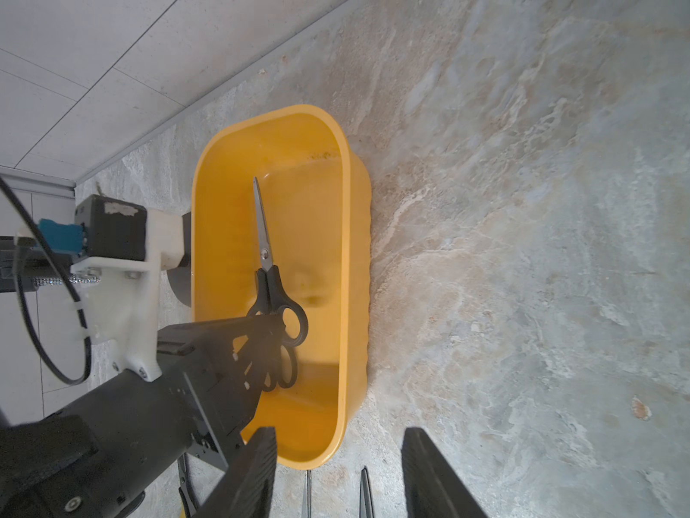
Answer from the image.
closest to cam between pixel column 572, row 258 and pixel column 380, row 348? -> pixel column 572, row 258
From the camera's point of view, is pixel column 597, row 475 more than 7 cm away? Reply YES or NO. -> YES
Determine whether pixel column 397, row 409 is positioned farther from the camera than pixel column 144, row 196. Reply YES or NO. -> NO
